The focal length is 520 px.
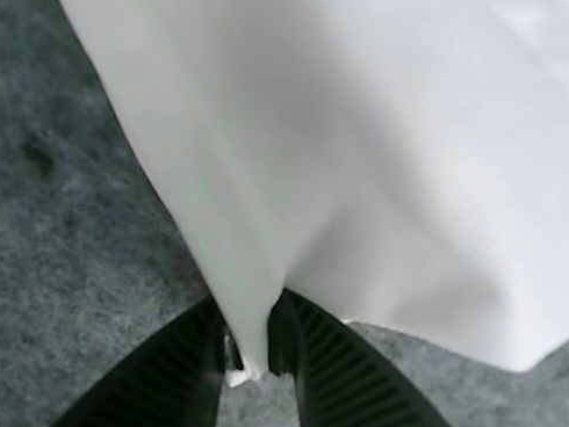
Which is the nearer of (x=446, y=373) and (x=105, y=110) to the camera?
(x=105, y=110)

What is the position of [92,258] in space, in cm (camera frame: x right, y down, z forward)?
(-4.3, 1.0, 12.1)

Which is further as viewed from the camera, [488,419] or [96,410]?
[488,419]

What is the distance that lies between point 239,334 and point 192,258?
2.4cm

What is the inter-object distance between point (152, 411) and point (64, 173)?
0.177 feet

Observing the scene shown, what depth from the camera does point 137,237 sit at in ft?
0.397

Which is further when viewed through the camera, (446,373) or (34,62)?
(446,373)

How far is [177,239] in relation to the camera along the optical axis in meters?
0.126

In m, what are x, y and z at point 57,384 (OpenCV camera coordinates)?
(-0.052, 0.040, 0.127)

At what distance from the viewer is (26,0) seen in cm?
11.1

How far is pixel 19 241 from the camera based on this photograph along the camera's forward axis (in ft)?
0.394

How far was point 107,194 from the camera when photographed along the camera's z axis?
0.119 m

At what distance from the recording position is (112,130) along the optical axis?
11.9 cm

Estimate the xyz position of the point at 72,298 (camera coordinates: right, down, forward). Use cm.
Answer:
(-4.8, 1.9, 12.3)

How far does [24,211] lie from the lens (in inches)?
4.68

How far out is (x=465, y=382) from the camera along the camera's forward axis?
13.5 centimetres

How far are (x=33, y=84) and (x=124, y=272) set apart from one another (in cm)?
4.5

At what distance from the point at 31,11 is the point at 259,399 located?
100 millimetres

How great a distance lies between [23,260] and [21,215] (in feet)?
0.033

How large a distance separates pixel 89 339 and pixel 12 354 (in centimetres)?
1.7

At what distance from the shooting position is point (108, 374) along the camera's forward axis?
0.108m
